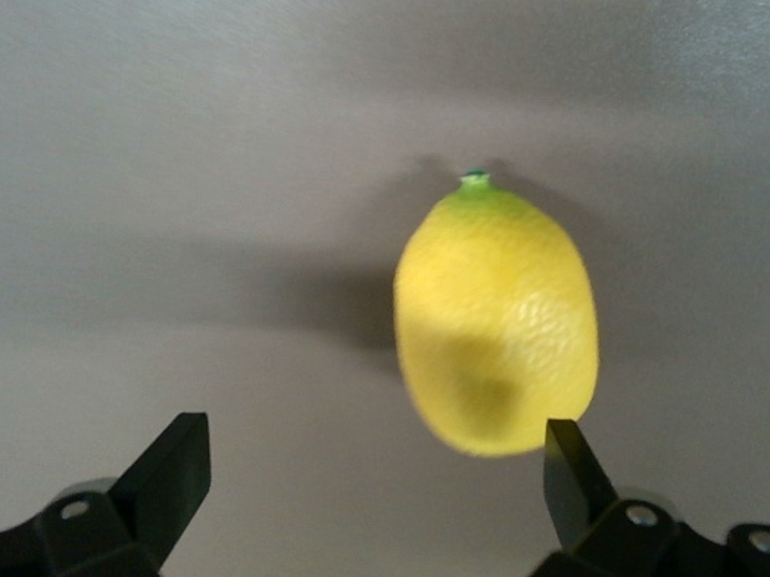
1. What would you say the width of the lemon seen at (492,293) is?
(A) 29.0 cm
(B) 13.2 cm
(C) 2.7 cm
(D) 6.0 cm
D
